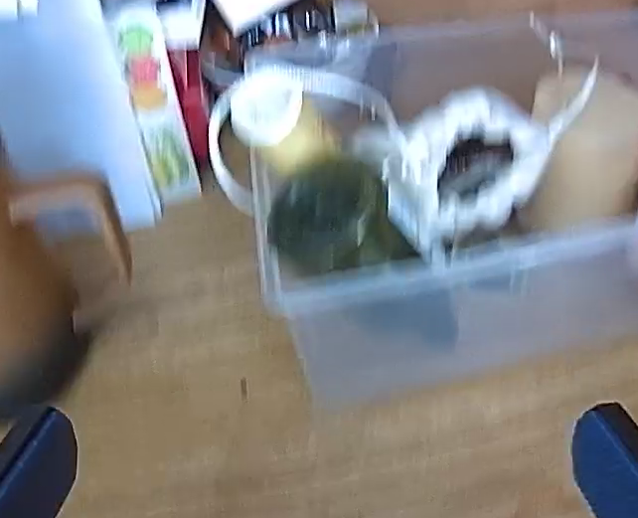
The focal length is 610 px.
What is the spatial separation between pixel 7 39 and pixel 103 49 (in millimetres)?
48

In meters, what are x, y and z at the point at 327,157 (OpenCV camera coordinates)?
(0.003, -0.032, 0.192)

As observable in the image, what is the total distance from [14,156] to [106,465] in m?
0.166

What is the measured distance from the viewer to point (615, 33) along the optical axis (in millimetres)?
295

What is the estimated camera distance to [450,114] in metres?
0.221

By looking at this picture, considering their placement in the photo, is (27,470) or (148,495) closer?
(27,470)

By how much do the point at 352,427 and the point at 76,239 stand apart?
18.9 cm

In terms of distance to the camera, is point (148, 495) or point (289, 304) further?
point (148, 495)

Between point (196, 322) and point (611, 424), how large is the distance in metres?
0.205

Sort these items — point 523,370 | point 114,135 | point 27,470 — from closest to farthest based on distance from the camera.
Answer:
point 27,470 → point 523,370 → point 114,135

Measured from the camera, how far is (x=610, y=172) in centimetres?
23.1

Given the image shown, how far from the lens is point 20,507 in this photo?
8.2 centimetres

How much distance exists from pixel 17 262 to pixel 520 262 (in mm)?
173

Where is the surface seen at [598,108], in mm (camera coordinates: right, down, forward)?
(119, -63, 235)

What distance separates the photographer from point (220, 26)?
32.3 cm

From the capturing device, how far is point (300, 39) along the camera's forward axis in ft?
1.043

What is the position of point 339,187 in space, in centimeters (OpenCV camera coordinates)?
(0.6, -2.2, 18.3)

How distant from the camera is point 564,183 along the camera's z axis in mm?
243

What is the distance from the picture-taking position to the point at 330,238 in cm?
17.5

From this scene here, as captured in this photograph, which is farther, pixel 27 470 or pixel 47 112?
pixel 47 112

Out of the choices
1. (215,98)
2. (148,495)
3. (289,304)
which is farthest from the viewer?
(215,98)

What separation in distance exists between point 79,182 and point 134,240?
11.1 centimetres

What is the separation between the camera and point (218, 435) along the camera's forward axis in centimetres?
22.9
